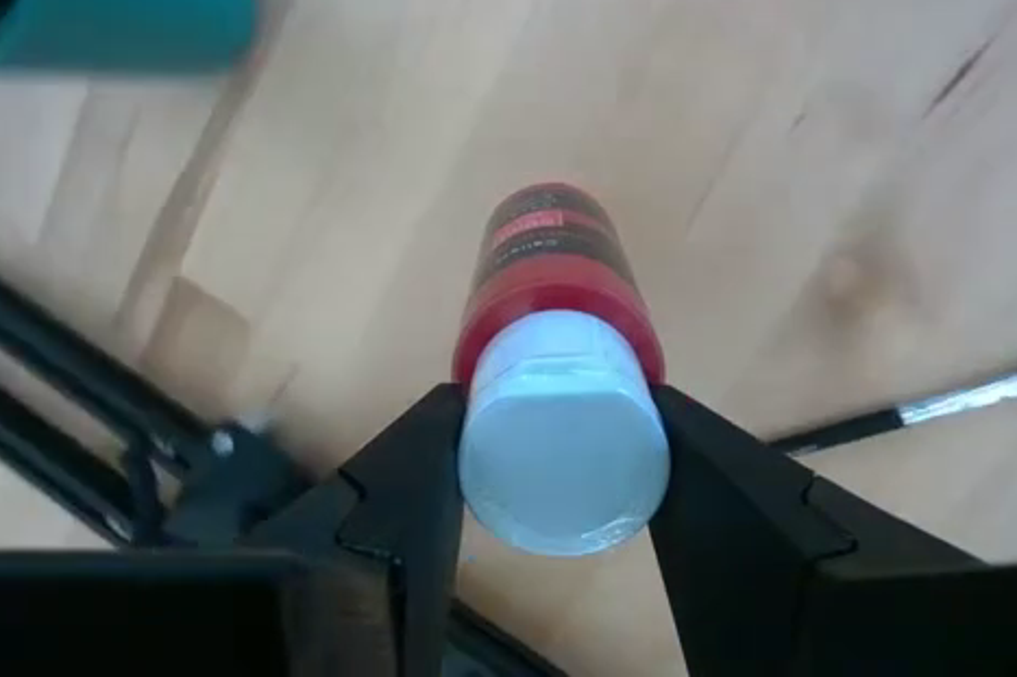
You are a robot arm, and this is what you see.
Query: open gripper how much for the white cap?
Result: 2.5 centimeters
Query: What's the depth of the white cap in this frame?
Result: 8.7 centimeters
